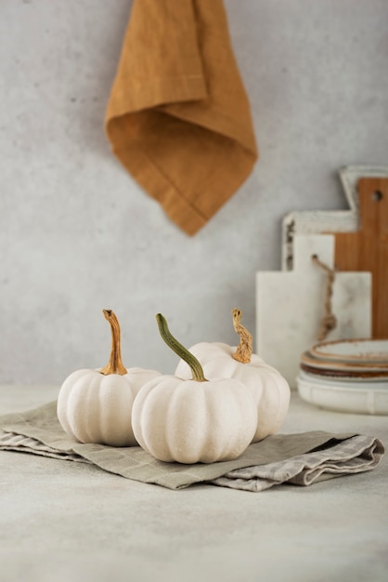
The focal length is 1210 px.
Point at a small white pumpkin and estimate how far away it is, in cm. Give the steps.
Pixel: (193, 414)
Endpoints: (139, 393), (251, 438)
Size in pixels = √((251 − 139)² + (438 − 393)²) = 121 px
Real size ≈ 8.7 cm
Depth = focal length × real size ÷ size in pixels = 1210 × 8.7 ÷ 121 = 87.0 cm
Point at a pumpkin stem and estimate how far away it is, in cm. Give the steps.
Pixel: (180, 350)
Endpoints: (156, 316), (205, 381)
Size in pixels = √((205 − 156)² + (381 − 316)²) = 81 px
Real size ≈ 6.0 cm
Depth = focal length × real size ÷ size in pixels = 1210 × 6.0 ÷ 81 = 89.6 cm
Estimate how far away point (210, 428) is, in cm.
86.9
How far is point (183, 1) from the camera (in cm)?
128.6
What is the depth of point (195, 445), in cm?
86.9
